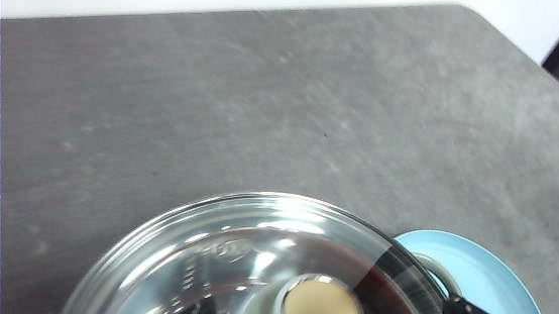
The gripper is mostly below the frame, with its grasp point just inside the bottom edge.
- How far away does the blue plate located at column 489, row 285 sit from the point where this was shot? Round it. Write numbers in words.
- fifty-two centimetres
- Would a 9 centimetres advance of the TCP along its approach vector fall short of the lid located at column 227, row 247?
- yes
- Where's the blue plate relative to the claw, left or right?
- right
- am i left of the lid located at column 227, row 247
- no
